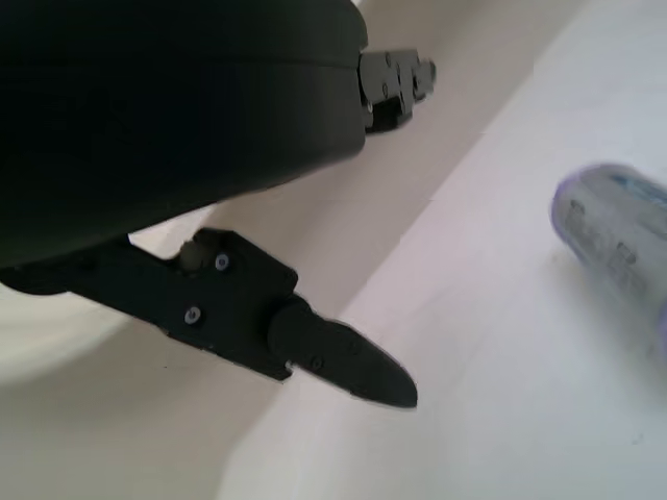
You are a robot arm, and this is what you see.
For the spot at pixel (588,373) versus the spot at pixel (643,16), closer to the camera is the spot at pixel (588,373).
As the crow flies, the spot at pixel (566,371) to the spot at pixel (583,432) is 1 in.
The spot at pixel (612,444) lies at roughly 7 in from the camera.
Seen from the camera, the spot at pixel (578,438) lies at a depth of 7 in.
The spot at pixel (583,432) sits 7 in from the camera.
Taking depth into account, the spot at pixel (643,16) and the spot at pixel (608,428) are 10 in apart.
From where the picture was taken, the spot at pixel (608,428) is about 7 in away.
